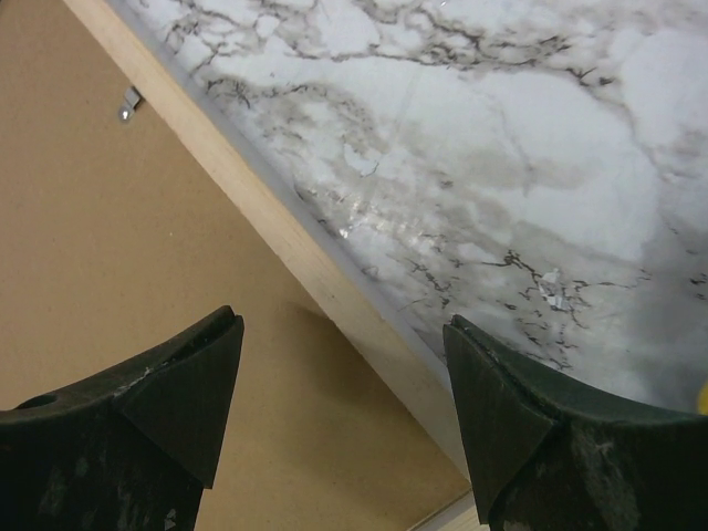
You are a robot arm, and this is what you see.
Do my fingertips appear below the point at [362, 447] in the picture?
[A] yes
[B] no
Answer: [B] no
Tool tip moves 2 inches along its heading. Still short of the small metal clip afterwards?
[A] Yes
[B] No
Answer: [A] Yes
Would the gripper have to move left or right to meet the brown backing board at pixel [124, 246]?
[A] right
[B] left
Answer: [B] left
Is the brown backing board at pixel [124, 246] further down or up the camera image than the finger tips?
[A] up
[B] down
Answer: [A] up
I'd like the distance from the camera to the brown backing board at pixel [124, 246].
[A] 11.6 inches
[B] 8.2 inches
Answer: [B] 8.2 inches
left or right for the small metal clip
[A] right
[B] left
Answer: [B] left
